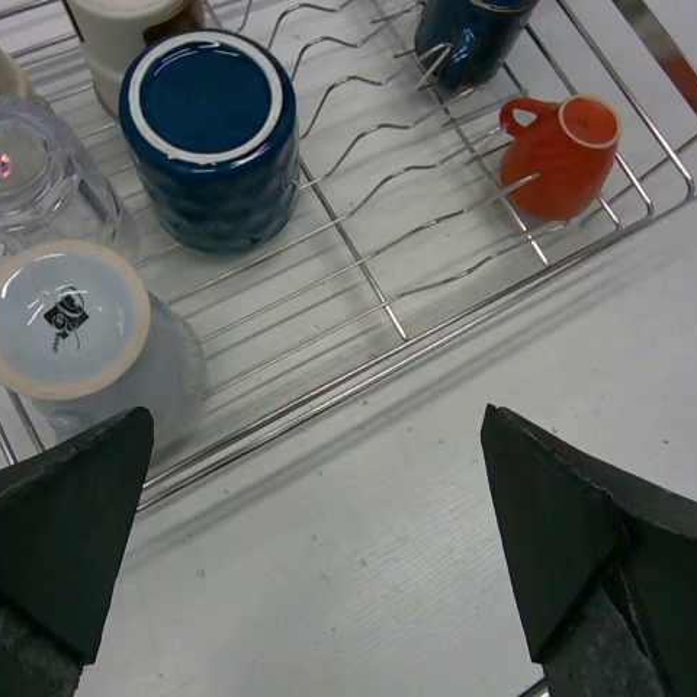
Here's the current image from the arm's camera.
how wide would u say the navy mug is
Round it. Roughly 8 centimeters
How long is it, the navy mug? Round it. Roughly 11 centimeters
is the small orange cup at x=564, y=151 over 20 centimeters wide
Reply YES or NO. NO
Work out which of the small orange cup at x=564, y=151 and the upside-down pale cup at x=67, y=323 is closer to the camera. The upside-down pale cup
